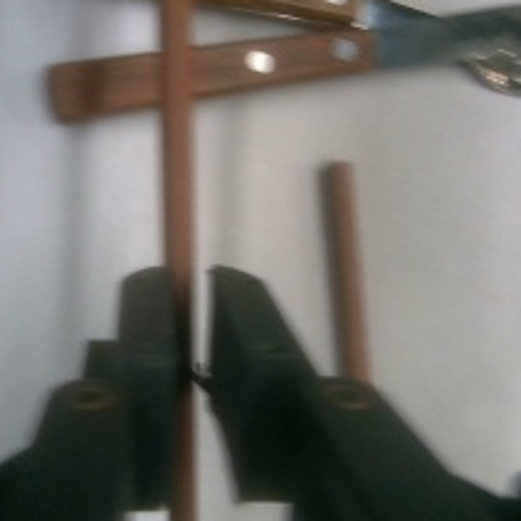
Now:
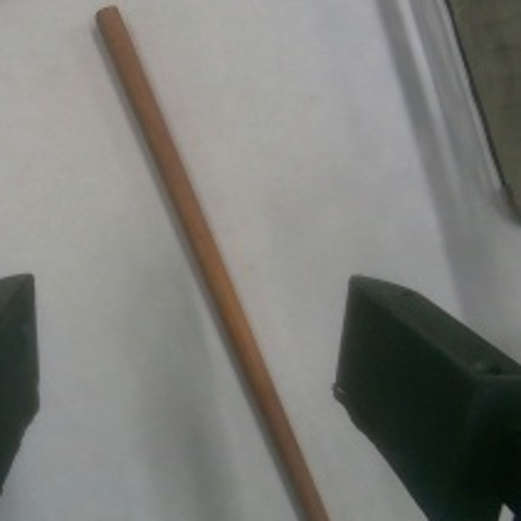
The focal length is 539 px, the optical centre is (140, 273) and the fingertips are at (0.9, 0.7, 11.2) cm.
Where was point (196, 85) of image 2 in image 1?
[395, 253]
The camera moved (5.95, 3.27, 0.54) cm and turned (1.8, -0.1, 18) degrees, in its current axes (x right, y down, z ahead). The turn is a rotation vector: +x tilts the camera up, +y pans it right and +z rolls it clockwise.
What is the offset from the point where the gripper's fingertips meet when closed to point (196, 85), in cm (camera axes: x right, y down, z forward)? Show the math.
Match in image 1: (395, 253)
Lens distortion: small
With the camera's turn undone = (395, 253) rotated by (-1.8, 0.1, -18) degrees = (379, 192)
Parallax in x = 379 − 196 = 183 px
Pixels from centre = 379 − 140 = 239 px
Depth = (focal length × move right − pixels from centre × move ahead) / parallax = (539 × 5.95 − 239 × 0.54) / 183 = (3207.05 − 129.06) / 183 = 3077.99 / 183 = 16.8 cm
Right of the camera = (x − centre x) × depth / focal length = (196 − 140) × 16.8 / 539 = 1.7 cm
Down from the camera = (y − centre y) × depth / focal length = (85 − 273) × 16.8 / 539 = -5.9 cm
Offset = (right, down, depth) − fingertips = (1.7, -5.9, 16.8) − (0.9, 0.7, 11.2) = (0.8, -6.6, 5.6) cm
Between the fingers? no
